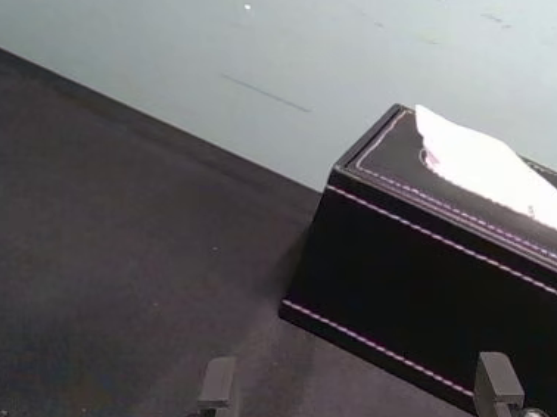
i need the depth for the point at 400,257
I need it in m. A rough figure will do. 0.27m
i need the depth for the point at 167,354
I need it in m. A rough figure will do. 0.27m
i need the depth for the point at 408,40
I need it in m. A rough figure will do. 0.62m
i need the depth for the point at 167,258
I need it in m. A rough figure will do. 0.33m
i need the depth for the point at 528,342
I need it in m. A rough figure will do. 0.26m
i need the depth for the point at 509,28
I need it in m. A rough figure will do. 0.57m
